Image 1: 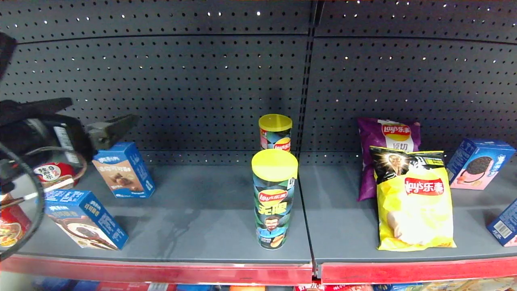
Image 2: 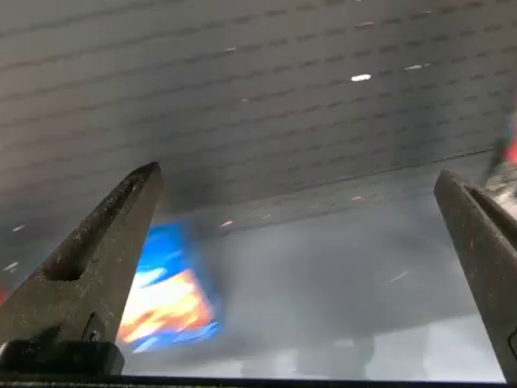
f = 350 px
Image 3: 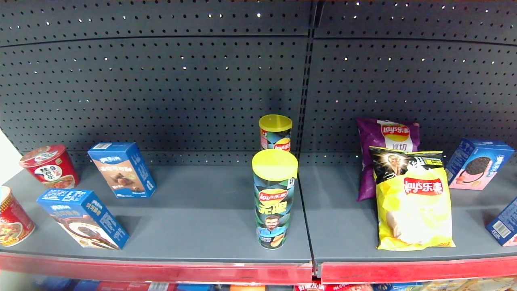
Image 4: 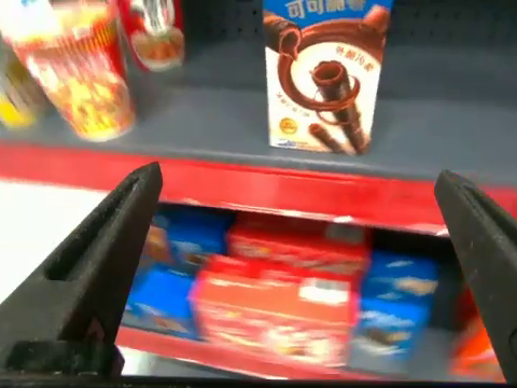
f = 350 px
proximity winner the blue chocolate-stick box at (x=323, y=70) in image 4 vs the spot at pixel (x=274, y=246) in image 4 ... the blue chocolate-stick box at (x=323, y=70) in image 4
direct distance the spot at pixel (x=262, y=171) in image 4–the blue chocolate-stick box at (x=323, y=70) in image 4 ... 10 cm
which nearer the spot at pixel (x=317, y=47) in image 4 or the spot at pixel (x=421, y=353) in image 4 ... the spot at pixel (x=317, y=47) in image 4
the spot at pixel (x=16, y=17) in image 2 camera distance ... 29 cm
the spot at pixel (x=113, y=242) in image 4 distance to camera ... 9 cm
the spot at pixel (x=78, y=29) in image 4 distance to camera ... 29 cm
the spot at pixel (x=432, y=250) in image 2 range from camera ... 41 cm
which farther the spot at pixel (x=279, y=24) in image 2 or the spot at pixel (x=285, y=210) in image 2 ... the spot at pixel (x=285, y=210) in image 2
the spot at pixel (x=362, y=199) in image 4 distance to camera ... 29 cm
